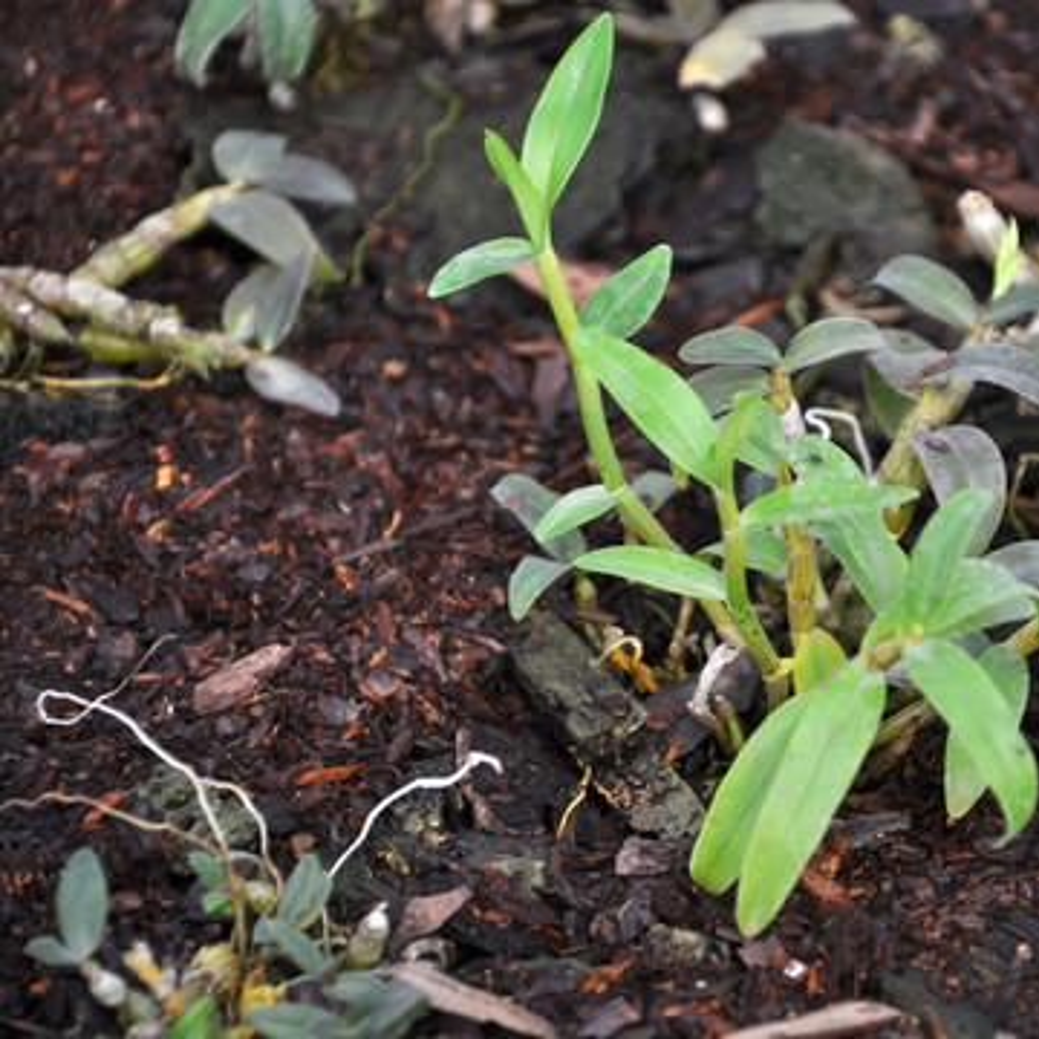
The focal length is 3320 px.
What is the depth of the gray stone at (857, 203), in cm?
99.4
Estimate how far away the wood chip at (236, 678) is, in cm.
83.2
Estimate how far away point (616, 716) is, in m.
0.832
